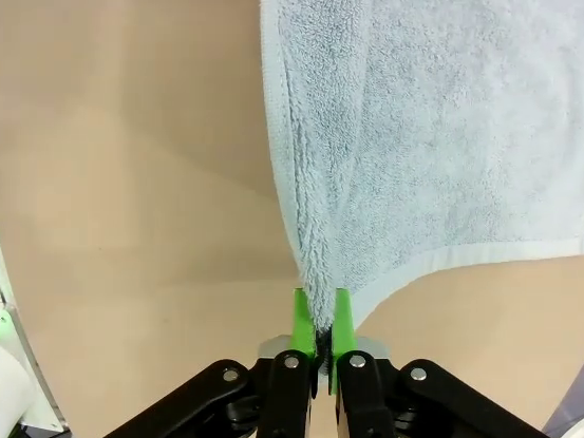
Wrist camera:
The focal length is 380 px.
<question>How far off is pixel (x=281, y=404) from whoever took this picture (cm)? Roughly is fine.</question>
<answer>about 9 centimeters</answer>
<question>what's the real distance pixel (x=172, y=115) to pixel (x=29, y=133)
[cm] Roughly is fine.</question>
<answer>about 9 centimeters</answer>
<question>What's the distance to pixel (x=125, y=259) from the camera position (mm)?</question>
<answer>about 227 millimeters</answer>
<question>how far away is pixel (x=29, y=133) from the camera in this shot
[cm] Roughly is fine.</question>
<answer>about 19 centimeters</answer>
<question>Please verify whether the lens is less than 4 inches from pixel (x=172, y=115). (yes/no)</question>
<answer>no</answer>
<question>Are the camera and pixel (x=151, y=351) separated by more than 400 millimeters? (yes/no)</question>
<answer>no</answer>
